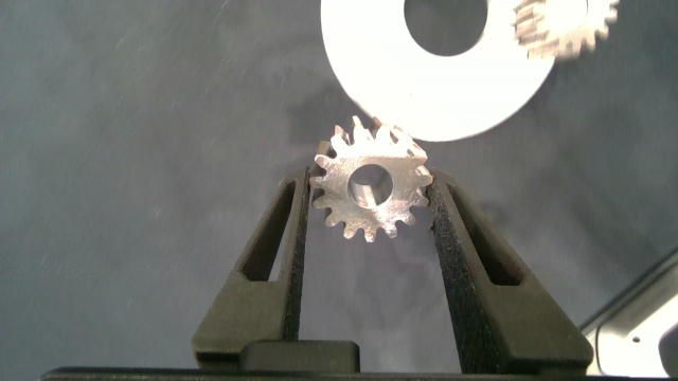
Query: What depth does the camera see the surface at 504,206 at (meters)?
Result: 0.225 meters
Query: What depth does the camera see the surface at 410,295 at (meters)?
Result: 0.238 meters
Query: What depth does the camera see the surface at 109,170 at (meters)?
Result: 0.203 meters
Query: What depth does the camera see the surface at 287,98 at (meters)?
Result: 0.199 meters
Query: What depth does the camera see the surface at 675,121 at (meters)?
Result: 0.218 meters
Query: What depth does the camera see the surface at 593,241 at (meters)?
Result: 0.236 meters
